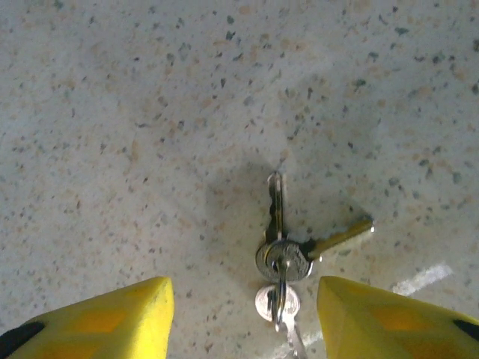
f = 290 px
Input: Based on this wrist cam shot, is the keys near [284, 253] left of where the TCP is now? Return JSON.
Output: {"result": false}
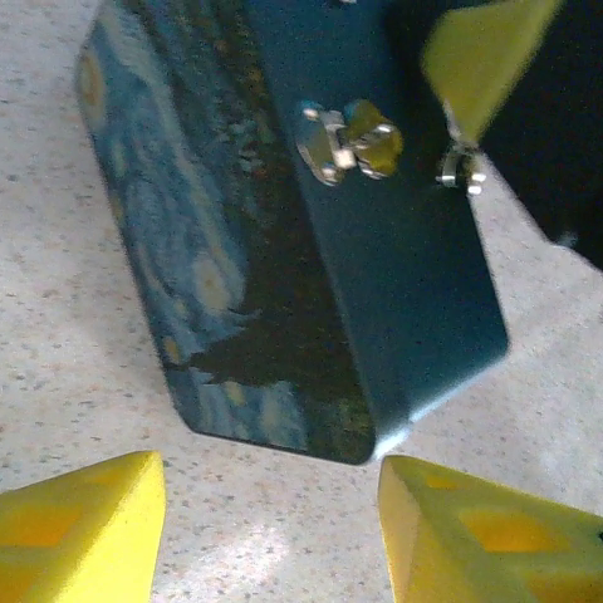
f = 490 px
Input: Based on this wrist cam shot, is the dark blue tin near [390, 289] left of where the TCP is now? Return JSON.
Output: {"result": false}
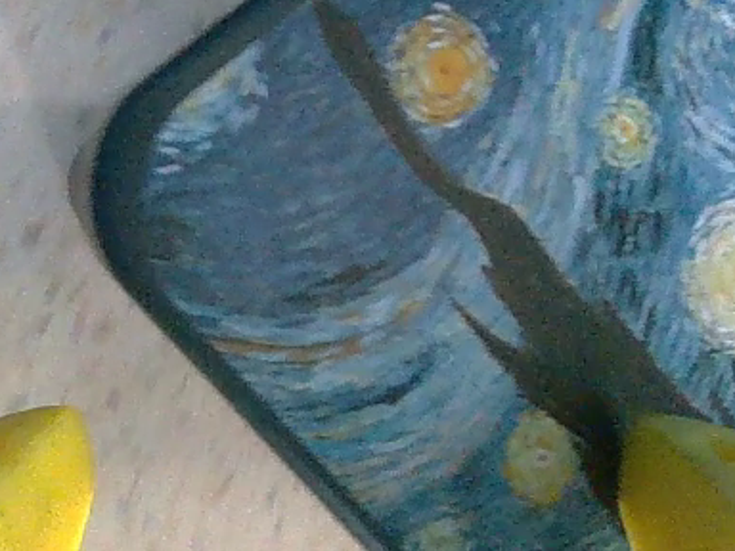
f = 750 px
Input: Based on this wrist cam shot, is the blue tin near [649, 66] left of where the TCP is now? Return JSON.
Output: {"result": false}
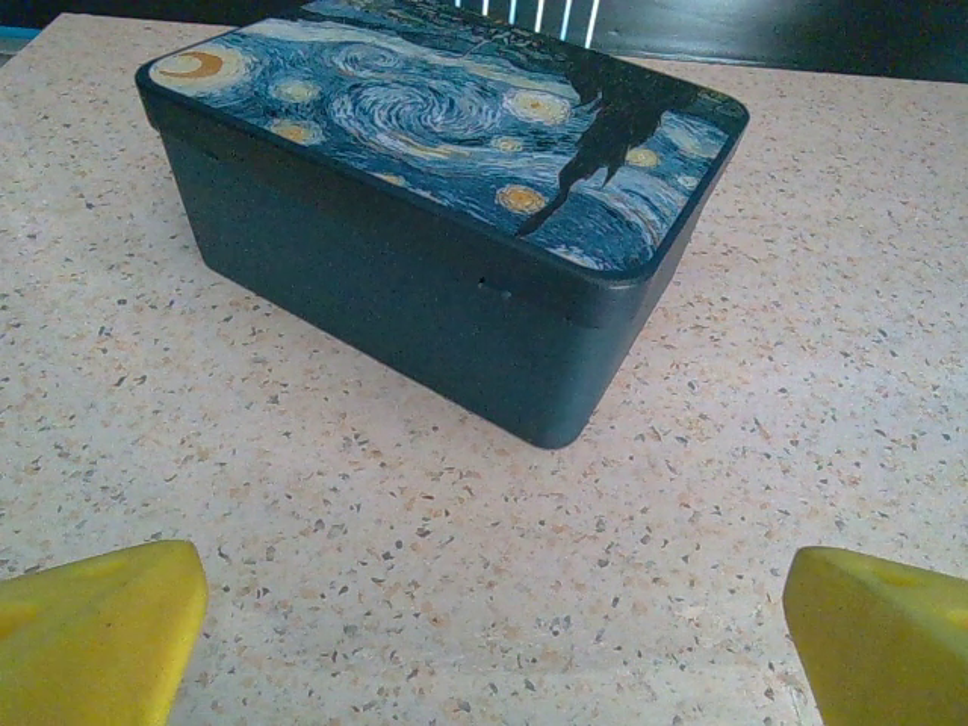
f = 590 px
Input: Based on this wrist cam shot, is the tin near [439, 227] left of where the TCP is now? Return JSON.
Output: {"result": true}
